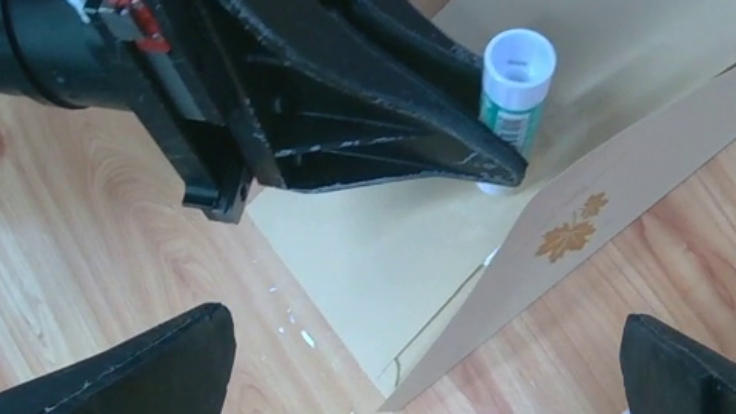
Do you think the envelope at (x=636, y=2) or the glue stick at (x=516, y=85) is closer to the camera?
glue stick
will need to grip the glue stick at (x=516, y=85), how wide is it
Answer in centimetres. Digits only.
1.9
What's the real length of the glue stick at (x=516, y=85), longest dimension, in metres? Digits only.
0.032
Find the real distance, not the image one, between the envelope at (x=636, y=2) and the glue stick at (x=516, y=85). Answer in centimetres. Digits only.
9.0
